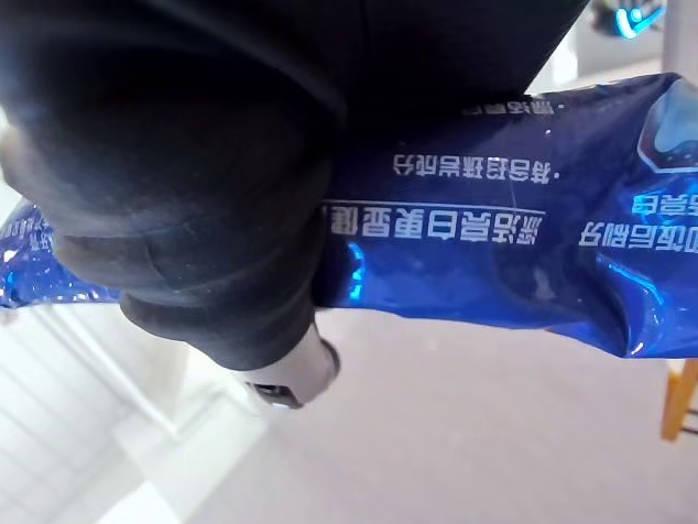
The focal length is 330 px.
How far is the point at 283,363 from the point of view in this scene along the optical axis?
99 millimetres

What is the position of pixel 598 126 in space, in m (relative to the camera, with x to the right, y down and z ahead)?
(0.057, -0.031, 0.078)

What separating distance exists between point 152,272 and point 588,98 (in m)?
0.103

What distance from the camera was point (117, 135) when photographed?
5.1 centimetres

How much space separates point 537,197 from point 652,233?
0.095 ft

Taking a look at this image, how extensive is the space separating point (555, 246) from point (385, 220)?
44 mm

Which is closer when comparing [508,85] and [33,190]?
[33,190]

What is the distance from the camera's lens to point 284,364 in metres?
0.100

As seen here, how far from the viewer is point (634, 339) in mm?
91

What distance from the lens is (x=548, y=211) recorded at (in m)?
0.086

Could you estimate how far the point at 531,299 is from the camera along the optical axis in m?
0.087

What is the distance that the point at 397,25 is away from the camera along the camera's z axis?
0.071 m

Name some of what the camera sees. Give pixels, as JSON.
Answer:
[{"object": "shiny blue tube", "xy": [492, 262]}]

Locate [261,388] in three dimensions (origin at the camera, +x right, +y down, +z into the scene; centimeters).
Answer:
(-2.8, 4.1, 10.5)

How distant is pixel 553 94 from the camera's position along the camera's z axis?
8.9 centimetres

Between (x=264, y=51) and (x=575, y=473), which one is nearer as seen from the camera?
(x=264, y=51)

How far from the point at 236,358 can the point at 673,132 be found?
11.6 centimetres

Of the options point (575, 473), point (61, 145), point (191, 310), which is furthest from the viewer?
point (575, 473)
